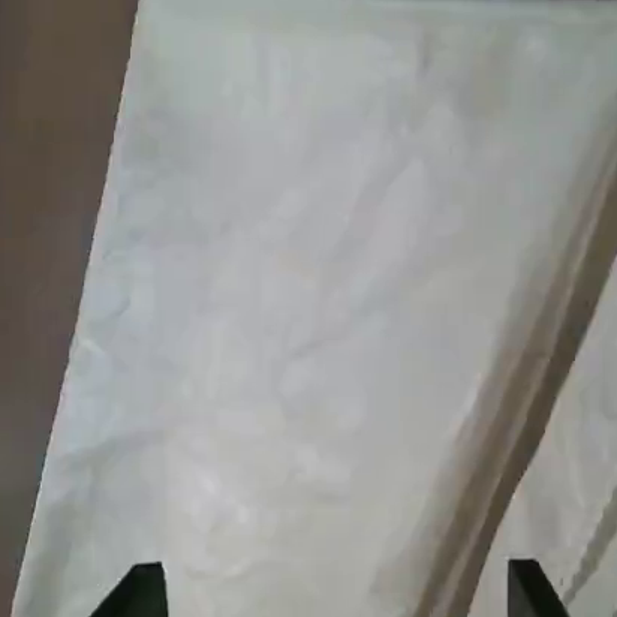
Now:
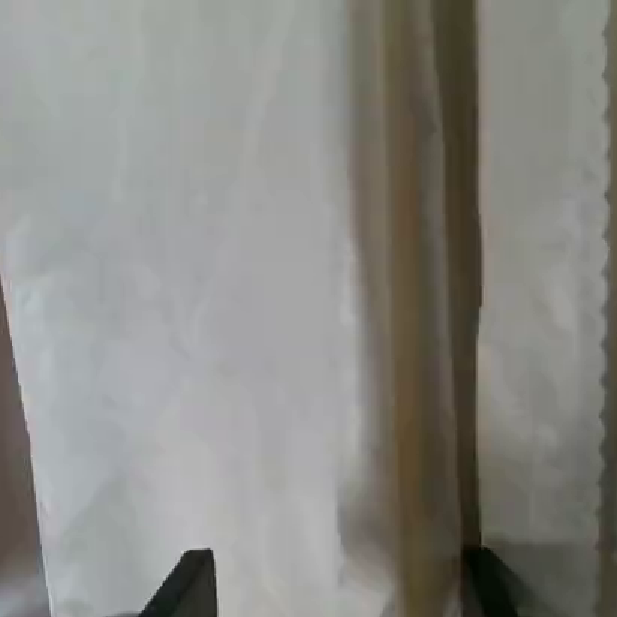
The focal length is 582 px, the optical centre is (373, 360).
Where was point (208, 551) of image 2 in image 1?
on the gripper
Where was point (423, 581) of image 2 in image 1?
[423, 603]
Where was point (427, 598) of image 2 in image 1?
[422, 614]
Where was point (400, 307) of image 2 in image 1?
[476, 439]
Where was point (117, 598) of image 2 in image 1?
[117, 520]
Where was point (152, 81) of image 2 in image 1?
[326, 172]
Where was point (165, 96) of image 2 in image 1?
[334, 191]
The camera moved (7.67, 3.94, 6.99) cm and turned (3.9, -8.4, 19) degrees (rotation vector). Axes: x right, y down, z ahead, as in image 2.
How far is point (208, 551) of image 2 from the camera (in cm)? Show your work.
Match in image 1: it moves with the camera, so can't triangulate
Depth ≈ 14.5 cm
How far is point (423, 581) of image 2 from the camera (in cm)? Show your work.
Match in image 1: (423, 603)
Lens distortion: small
Without the rotation = (423, 603) rotated by (-3.9, 8.4, -19) degrees = (601, 613)
Parallax in x = 601 - 423 = 178 px
Pixels from centre = 601 - 373 = 228 px
Depth = (focal length * move right - pixels from centre * move ahead) / parallax = (582 * 7.67 - 228 * 6.99) / 178 = (4463.94 - 1593.72) / 178 = 2870.22 / 178 = 16.1 cm
